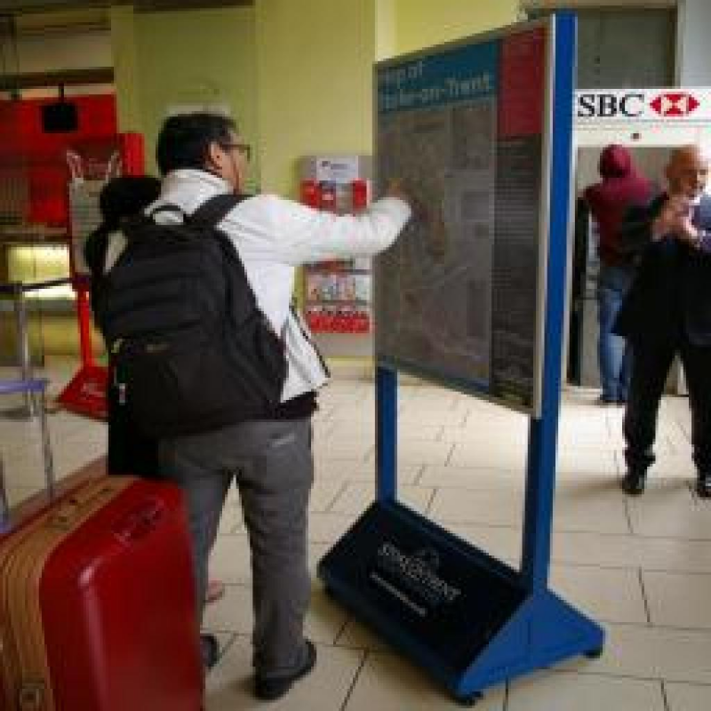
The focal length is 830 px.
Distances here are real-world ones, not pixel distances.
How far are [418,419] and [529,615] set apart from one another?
2.65 meters

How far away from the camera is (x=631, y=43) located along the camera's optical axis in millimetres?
6125

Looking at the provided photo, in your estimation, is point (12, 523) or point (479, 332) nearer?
point (479, 332)

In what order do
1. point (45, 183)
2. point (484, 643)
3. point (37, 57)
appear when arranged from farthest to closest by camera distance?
point (37, 57), point (45, 183), point (484, 643)

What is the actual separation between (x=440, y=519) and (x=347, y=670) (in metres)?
1.12

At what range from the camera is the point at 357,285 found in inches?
223

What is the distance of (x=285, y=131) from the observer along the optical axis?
18.4 feet

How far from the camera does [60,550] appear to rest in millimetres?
1567

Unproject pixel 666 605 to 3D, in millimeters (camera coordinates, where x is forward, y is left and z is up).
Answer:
(2619, -978, -788)

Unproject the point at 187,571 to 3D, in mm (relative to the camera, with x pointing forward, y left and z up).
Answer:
(1858, 374, -481)

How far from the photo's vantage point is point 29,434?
15.4ft

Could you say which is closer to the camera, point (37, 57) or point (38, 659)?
point (38, 659)

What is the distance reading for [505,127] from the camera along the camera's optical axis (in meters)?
1.94

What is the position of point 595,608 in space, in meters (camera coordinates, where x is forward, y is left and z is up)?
(2.62, -0.76, -0.80)

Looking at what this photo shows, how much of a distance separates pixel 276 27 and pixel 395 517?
394cm

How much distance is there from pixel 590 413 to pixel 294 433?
330cm

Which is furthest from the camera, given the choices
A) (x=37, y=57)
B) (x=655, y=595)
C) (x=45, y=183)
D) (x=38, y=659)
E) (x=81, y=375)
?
(x=37, y=57)

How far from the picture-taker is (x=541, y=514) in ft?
6.99

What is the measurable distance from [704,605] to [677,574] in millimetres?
210

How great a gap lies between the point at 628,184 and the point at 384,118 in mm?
2803

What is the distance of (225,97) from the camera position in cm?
561

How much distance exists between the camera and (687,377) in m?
3.46

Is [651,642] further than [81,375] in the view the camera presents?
No
